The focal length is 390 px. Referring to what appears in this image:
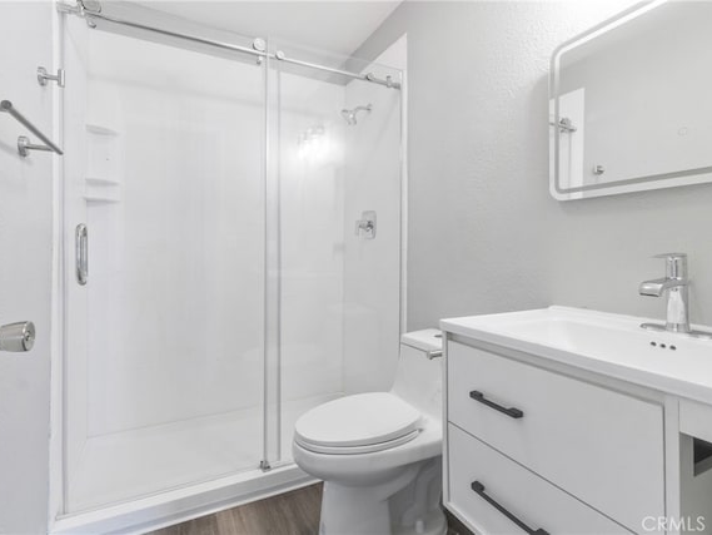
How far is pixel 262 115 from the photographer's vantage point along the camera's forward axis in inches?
84.9

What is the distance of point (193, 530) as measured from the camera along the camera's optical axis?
1.51 m

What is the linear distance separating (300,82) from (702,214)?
179 centimetres

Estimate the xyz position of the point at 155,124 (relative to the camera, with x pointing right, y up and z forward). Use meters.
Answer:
(-1.10, 0.78, 2.12)

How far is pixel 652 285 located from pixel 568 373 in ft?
1.11

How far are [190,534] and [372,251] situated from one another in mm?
1515

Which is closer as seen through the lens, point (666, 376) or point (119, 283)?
point (666, 376)

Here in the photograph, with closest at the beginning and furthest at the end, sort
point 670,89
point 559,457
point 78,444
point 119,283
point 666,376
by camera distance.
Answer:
point 666,376 < point 559,457 < point 670,89 < point 78,444 < point 119,283

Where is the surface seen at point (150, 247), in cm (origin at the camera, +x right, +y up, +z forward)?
(-114, 11, 214)

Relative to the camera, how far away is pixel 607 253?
1144 millimetres

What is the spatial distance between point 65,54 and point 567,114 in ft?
6.06

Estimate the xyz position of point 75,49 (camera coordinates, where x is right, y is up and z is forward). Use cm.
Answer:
(-119, 93, 163)

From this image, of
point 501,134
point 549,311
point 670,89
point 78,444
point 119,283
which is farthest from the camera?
point 119,283

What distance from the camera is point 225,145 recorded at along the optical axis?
7.42 ft

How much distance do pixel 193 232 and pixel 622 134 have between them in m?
2.03

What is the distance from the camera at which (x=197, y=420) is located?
2.22 metres

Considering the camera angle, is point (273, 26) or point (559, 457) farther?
point (273, 26)

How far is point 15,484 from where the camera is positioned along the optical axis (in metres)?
1.01

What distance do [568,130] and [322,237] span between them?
1.35 m

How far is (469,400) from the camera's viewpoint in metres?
0.97

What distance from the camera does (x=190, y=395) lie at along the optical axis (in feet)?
7.31

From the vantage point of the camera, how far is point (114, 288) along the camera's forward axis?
6.77 feet

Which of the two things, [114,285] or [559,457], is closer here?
[559,457]
